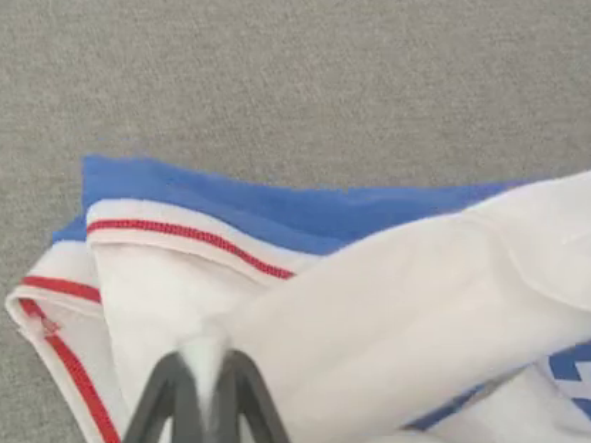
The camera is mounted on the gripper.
Q1. Compare the depth of pixel 213,27 and pixel 247,190. Which is farther? Tell me briefly.
A1. Looks like pixel 213,27.

Q2. Depth estimate for pixel 355,118, please. Answer in a sentence.
A2. The depth is 278 mm.

Q3. I want to know how far pixel 331,84 is from the camera. Answer in a sentence.
A3. The depth is 286 mm.

Q4. As seen in the photo, which lies farther from the camera: pixel 269,31 or pixel 296,230? Tell me briefly.
A4. Pixel 269,31, by depth.

Q5. From the camera, how far is pixel 587,87? Answer in a sentence.
A5. It's 311 mm away.

Q6. What is the distance between pixel 296,230 and pixel 247,190, measured point to point? Answer in a sentence.
A6. I get 22 mm.

Q7. Report the point-to-point distance between pixel 269,31 and pixel 331,84. Tell me briefly.
A7. Straight line: 38 mm.

